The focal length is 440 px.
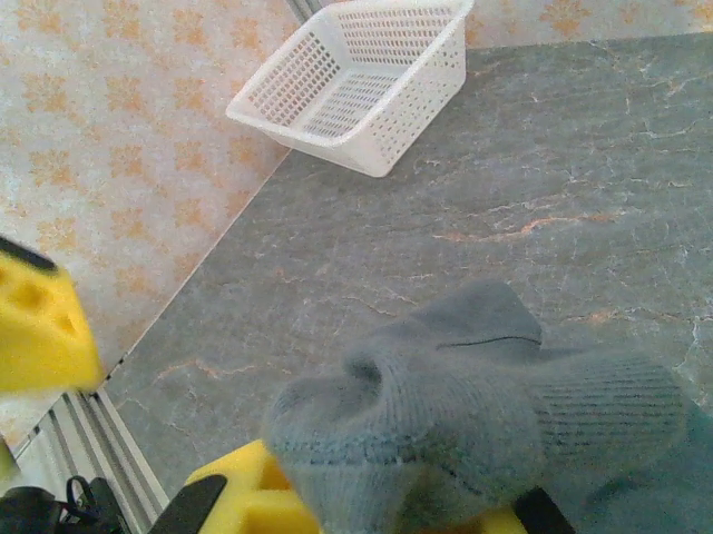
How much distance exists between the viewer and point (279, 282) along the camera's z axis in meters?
0.56

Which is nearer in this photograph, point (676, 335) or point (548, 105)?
point (676, 335)

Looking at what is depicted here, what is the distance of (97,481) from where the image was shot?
0.51 meters

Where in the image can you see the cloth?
(468, 389)

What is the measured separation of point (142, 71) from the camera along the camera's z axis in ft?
2.05

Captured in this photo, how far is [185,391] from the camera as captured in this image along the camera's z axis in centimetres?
53.6

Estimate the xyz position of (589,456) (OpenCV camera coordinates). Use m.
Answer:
(0.042, 0.035, 0.078)

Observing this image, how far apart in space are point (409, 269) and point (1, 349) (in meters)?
0.38

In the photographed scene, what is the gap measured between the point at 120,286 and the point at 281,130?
36.9cm

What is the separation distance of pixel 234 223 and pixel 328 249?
225 millimetres

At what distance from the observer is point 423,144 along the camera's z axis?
57.0cm

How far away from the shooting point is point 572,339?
13.55 inches

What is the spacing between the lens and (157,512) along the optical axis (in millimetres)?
457

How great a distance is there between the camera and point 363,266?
502 millimetres

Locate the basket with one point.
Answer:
[334,128]

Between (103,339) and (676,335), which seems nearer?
(676,335)

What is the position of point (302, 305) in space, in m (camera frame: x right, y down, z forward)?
(-0.069, 0.050, 0.516)

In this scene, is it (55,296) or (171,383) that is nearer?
(55,296)

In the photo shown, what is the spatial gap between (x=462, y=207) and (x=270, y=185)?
1.155 ft
